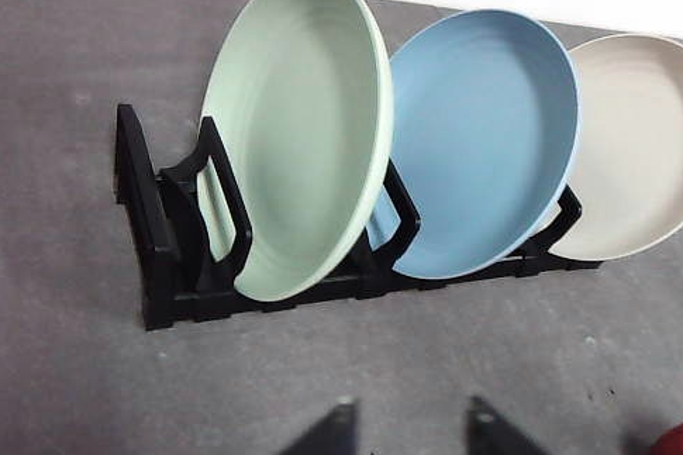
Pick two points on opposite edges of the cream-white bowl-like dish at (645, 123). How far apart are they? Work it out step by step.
Physical span ≈ 18.6 cm
Edges: (634, 254), (656, 37)
Span in the image = √((656 − 634)² + (254 − 37)²) = 218 px
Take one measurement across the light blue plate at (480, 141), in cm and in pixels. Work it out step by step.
Physical span ≈ 19.2 cm
Edges: (460, 276), (497, 9)
Span in the image = √((497 − 460)² + (276 − 9)²) = 270 px
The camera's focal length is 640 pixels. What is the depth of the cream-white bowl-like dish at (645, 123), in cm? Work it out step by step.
Distance = focal length × physical span / span in the image = 640 × 18.6 / 218 = 54.6 cm
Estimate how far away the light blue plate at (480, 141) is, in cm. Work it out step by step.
Distance = focal length × physical span / span in the image = 640 × 19.2 / 270 = 45.5 cm
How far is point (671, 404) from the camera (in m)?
0.525
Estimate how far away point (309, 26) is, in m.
0.401
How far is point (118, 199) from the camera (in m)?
0.451
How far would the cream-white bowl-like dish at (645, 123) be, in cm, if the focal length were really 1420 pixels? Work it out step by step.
Distance = focal length × physical span / span in the image = 1420 × 18.6 / 218 = 121.2 cm
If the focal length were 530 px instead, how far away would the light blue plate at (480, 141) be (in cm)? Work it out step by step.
Distance = focal length × physical span / span in the image = 530 × 19.2 / 270 = 37.7 cm
